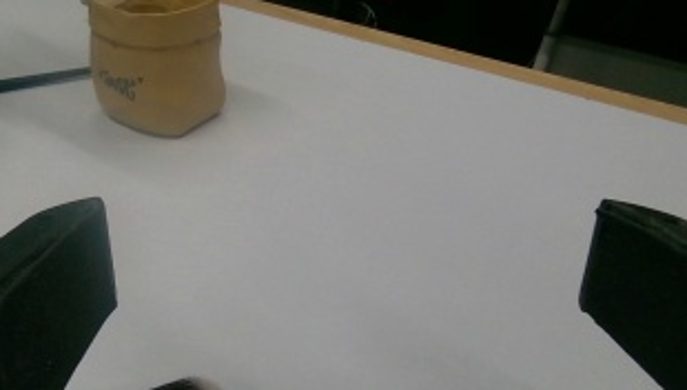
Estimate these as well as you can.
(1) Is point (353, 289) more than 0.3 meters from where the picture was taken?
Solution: No
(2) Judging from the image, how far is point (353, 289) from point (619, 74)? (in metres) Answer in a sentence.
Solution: I get 1.625 meters.
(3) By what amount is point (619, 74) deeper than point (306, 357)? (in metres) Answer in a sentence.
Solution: It's 1.362 meters farther away.
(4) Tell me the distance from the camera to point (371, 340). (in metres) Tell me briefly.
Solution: 0.189 meters or so.
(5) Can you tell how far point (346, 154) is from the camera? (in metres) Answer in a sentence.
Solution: I'd estimate 0.297 meters.
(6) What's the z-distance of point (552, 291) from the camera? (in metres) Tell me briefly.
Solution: 0.221 meters, roughly.
